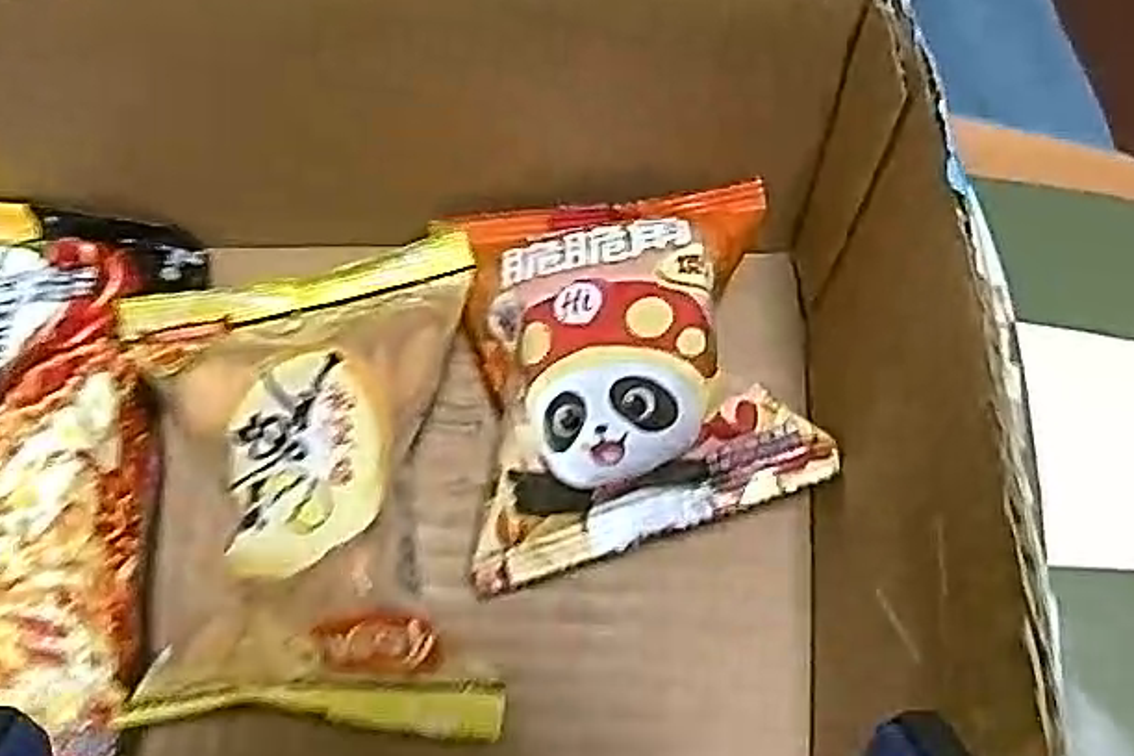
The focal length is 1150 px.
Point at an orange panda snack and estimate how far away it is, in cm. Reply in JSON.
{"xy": [630, 434], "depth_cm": 24.8}
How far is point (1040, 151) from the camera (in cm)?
35.4
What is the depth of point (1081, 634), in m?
0.26
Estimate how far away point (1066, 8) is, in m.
1.29
